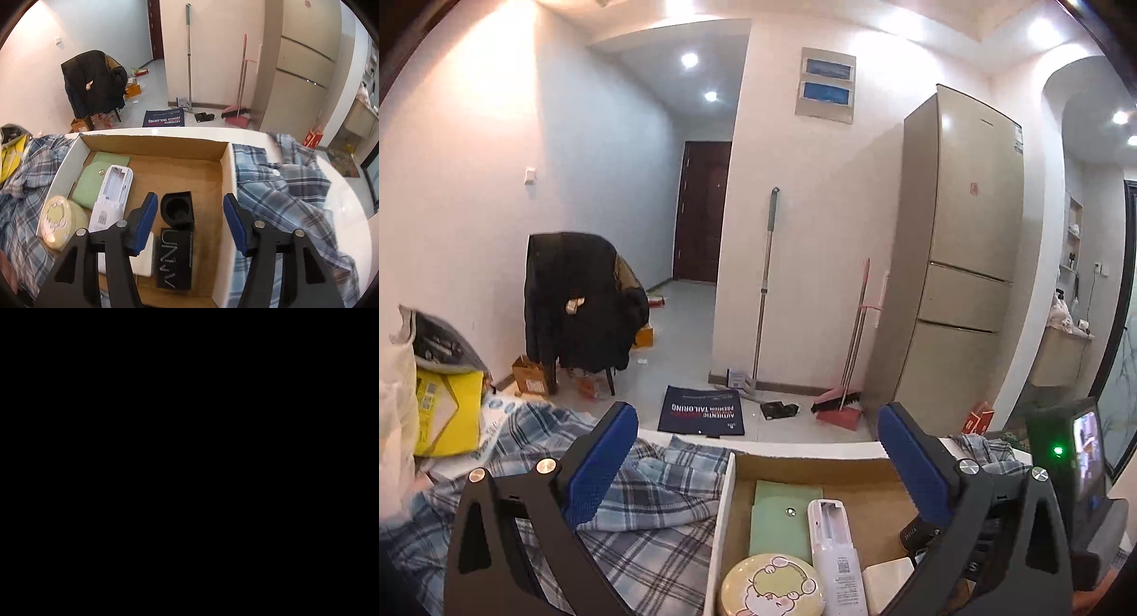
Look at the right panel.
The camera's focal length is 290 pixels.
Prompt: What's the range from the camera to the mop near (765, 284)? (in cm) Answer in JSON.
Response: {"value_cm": 155.3}

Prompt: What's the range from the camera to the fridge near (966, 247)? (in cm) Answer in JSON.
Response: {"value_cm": 95.7}

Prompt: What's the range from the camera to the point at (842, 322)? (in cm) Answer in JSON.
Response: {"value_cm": 159.2}

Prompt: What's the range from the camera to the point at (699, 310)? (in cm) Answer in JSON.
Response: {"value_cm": 312.9}

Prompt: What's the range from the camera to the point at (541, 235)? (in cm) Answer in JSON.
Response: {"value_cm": 102.7}

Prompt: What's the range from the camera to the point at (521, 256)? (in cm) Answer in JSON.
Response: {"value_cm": 134.0}

